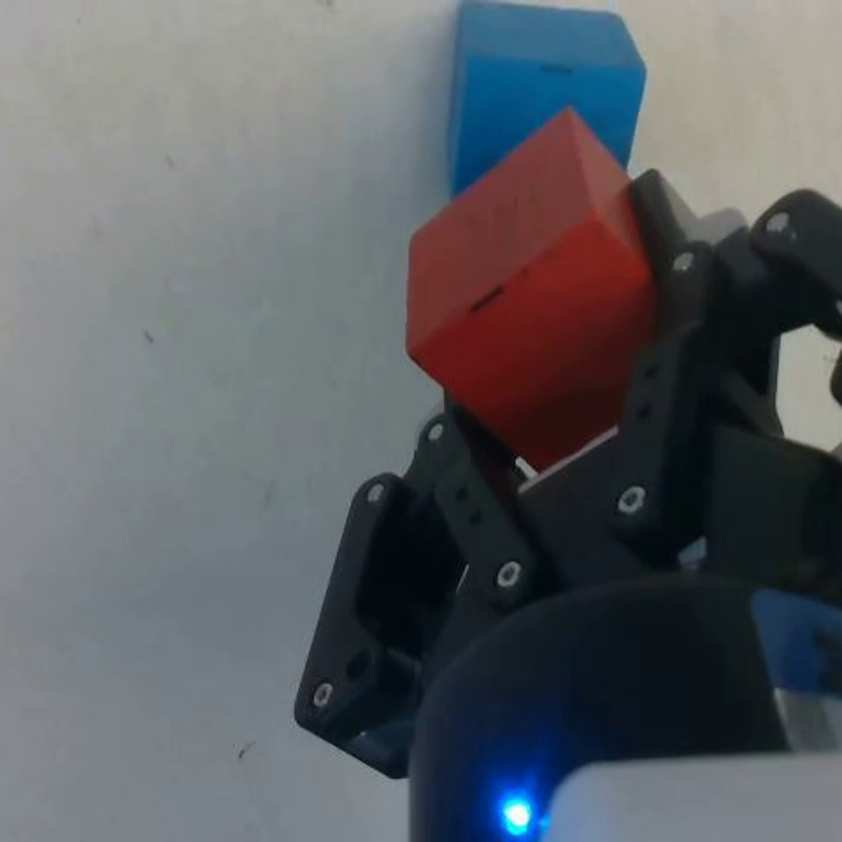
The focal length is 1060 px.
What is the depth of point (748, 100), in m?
0.347
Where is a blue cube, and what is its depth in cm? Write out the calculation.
Location: (530, 62)
Edges: (453, 96), (637, 112)
Size in pixels = √((637 - 453)² + (112 - 96)²) = 185 px
Physical size ≈ 5.1 cm
Distance = focal length · physical size / size in pixels = 1060 · 5.1 / 185 = 29.2 cm
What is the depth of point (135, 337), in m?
0.394
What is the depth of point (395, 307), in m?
0.389
